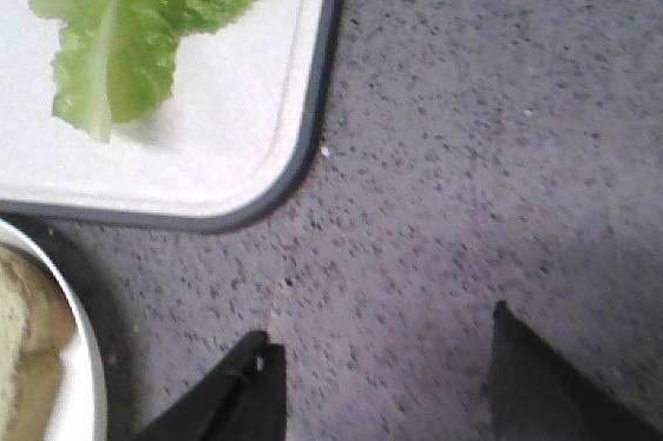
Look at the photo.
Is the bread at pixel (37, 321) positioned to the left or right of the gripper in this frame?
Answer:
The answer is left.
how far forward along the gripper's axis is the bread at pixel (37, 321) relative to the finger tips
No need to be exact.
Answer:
I'd say 89 mm.
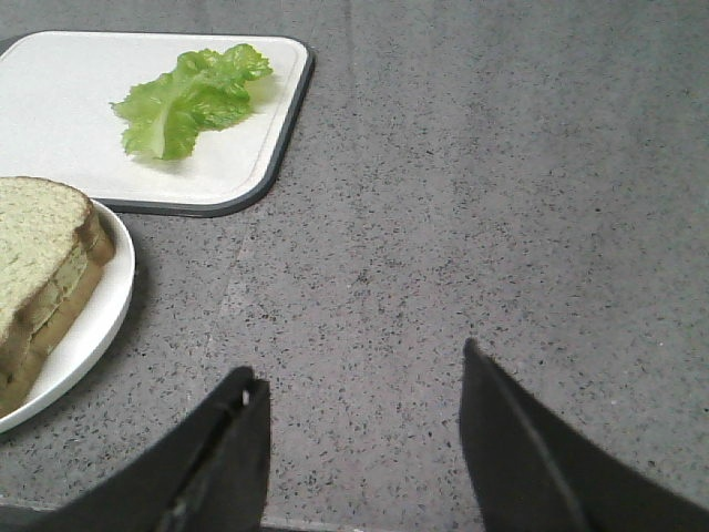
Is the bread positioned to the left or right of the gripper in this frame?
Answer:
The answer is left.
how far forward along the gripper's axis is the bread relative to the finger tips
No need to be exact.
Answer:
I'd say 198 mm.
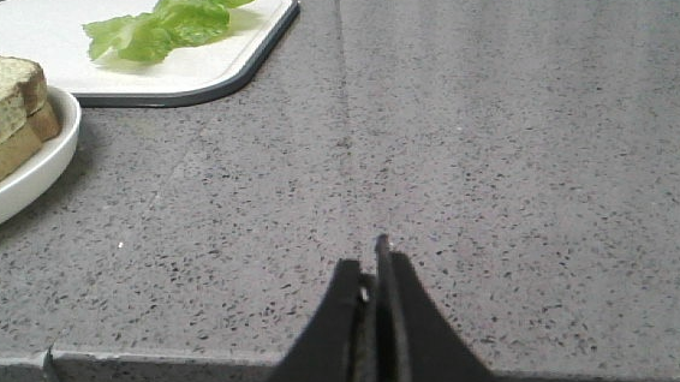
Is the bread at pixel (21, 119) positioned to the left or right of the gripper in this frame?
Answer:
The answer is left.
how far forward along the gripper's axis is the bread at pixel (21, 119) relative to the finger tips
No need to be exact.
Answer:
I'd say 192 mm.
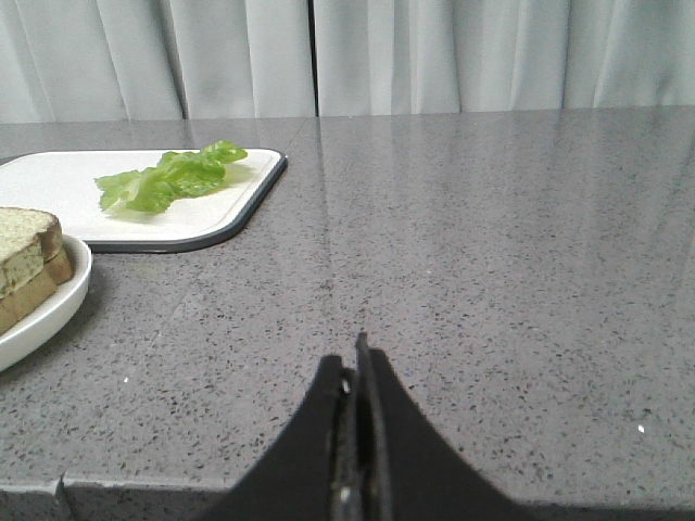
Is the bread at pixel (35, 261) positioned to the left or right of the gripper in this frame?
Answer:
The answer is left.
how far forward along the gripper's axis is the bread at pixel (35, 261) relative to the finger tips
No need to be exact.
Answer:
I'd say 187 mm.
